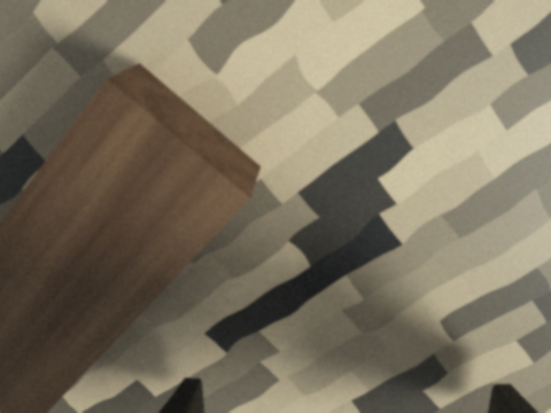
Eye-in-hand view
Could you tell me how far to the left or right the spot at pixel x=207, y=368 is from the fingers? 4 cm to the left
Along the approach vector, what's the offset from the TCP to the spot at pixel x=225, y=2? 1 cm
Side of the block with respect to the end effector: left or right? left
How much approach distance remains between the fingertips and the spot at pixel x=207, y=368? 1 cm
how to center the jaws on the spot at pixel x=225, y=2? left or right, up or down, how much 3 cm to the left, 10 cm up
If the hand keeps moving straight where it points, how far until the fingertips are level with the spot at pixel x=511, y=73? 1 cm
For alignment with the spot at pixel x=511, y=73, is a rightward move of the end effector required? yes
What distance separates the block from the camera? 13 cm
